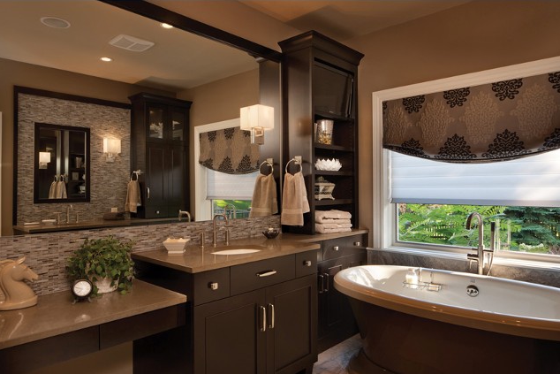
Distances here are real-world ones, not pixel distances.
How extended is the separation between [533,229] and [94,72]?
316 centimetres

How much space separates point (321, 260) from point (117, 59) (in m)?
1.99

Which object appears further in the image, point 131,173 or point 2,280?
point 131,173

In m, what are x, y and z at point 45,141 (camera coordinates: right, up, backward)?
(-1.21, 0.24, -1.96)

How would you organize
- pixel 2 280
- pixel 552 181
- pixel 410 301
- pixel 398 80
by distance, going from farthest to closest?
pixel 398 80, pixel 552 181, pixel 410 301, pixel 2 280

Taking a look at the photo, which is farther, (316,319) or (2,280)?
(316,319)

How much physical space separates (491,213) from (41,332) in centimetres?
302

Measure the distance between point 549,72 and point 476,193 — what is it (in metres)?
0.97

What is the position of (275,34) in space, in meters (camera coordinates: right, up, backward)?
(-0.04, 1.33, -3.31)

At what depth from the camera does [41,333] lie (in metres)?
1.40

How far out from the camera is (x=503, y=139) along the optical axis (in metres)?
2.80

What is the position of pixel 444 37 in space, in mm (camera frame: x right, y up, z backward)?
(1355, 1228, -3135)

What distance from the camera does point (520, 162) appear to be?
111 inches

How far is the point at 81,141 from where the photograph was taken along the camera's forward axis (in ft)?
6.82

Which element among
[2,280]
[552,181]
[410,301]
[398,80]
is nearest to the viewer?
[2,280]

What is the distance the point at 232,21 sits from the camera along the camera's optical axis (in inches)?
117

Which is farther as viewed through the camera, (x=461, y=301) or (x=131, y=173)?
(x=461, y=301)

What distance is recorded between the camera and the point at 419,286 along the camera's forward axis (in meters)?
2.89

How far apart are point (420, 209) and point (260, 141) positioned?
1.55m

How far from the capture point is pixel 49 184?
6.46 feet

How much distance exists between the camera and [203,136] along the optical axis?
8.98 ft

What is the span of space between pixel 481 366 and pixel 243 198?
1901mm

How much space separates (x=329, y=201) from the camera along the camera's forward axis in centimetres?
333
